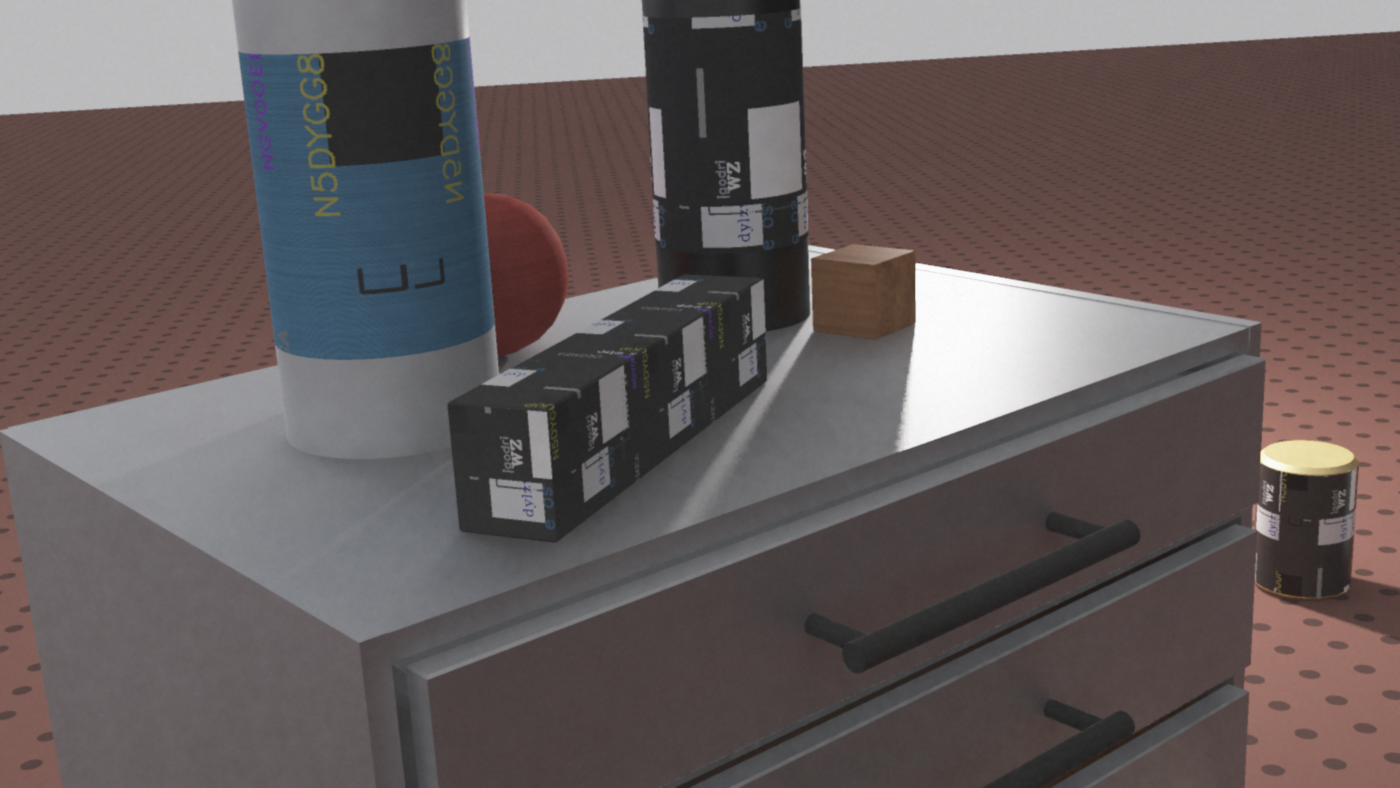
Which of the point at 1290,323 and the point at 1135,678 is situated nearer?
the point at 1135,678

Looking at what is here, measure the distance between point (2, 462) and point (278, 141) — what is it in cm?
133.8

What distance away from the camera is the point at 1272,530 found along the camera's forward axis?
1.29 meters

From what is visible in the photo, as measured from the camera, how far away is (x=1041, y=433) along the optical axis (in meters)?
0.67

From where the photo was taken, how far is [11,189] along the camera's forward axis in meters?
3.74

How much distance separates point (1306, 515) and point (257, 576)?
3.136 ft

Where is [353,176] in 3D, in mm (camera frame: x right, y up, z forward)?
(-128, 80, 613)

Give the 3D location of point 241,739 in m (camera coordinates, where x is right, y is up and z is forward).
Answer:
(-0.157, -0.118, 0.569)

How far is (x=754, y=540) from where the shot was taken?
574mm

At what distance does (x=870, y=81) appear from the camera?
5.01 meters

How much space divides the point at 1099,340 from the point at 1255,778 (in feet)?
1.40

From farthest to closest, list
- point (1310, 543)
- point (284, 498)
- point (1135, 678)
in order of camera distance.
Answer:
1. point (1310, 543)
2. point (1135, 678)
3. point (284, 498)

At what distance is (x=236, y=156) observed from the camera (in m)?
4.09

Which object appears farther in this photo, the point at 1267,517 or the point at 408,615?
the point at 1267,517

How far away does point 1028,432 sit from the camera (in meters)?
0.86

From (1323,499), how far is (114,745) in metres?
0.93

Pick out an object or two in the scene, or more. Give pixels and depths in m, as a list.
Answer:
- can (1306, 520): 1.272 m
- box (604, 406): 0.574 m

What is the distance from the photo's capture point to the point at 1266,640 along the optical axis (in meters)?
1.23
